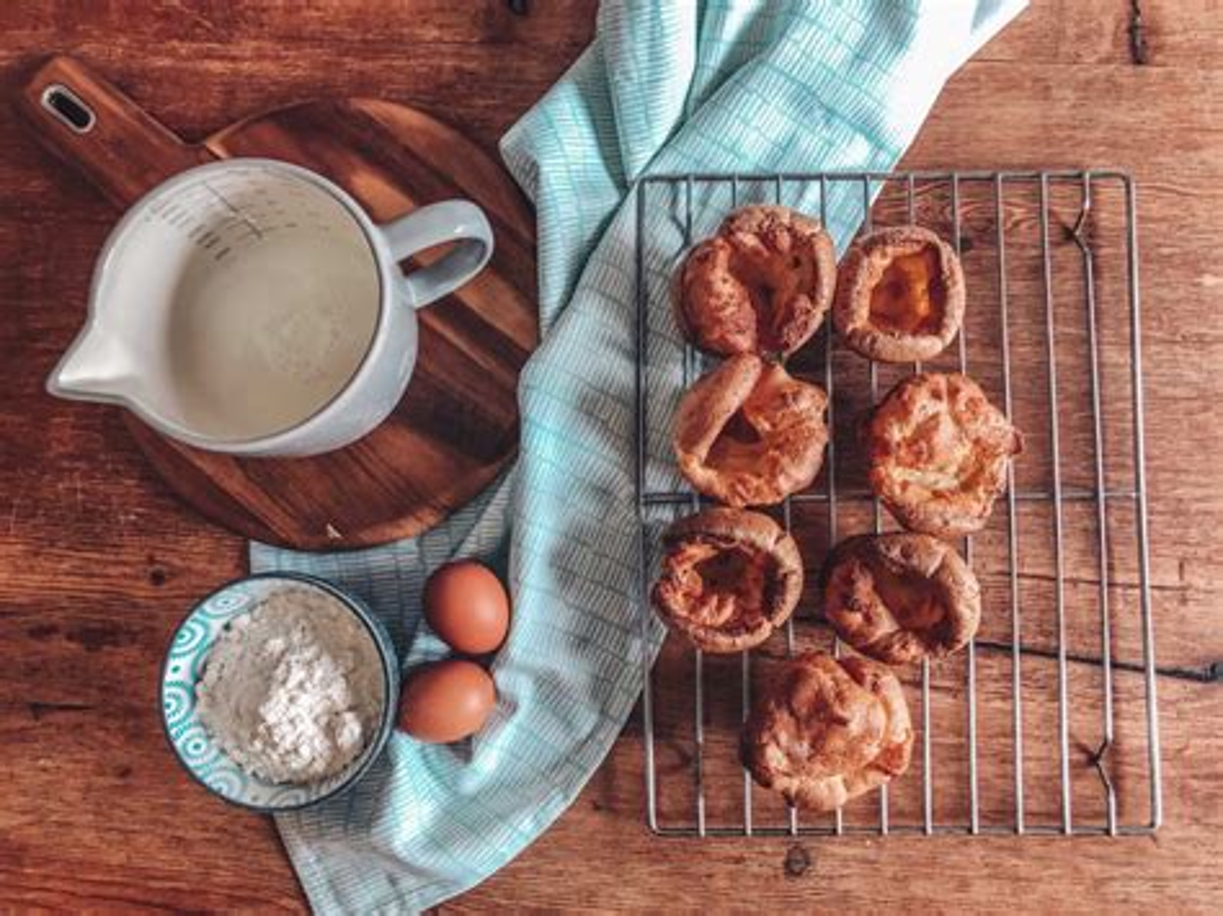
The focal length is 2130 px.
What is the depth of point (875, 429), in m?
1.158
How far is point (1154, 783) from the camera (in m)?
1.193
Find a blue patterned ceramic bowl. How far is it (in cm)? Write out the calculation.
Location: (202, 741)
Opposite edges: (220, 589), (292, 808)
Span in the image = √((292 - 220)² + (808 - 589)²) = 231 px
True span ≈ 12.8 cm
Depth = focal length × true span / span in the image = 2130 × 12.8 / 231 = 118.0 cm
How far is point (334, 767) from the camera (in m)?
1.184
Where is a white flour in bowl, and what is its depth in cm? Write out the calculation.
Location: (292, 687)
Opposite edges: (259, 775), (326, 594)
Span in the image = √((326 - 259)² + (775 - 594)²) = 193 px
True span ≈ 10.7 cm
Depth = focal length × true span / span in the image = 2130 × 10.7 / 193 = 118.1 cm
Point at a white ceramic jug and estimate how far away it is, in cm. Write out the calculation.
Location: (264, 310)
Opposite edges: (52, 372), (486, 259)
Span in the image = √((486 - 52)² + (372 - 259)²) = 448 px
True span ≈ 24.1 cm
Depth = focal length × true span / span in the image = 2130 × 24.1 / 448 = 114.6 cm
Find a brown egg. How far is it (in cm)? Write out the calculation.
Location: (447, 700)
Opposite edges: (401, 723), (491, 679)
Span in the image = √((491 - 401)² + (723 - 679)²) = 100 px
True span ≈ 5.5 cm
Depth = focal length × true span / span in the image = 2130 × 5.5 / 100 = 117.2 cm
